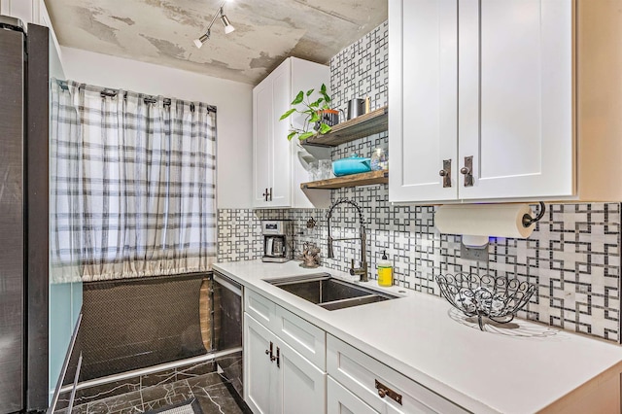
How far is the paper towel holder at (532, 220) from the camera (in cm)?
116.6
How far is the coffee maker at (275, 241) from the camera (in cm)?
289.1
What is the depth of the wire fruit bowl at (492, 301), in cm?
130.9
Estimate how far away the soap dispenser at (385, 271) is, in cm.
188.4
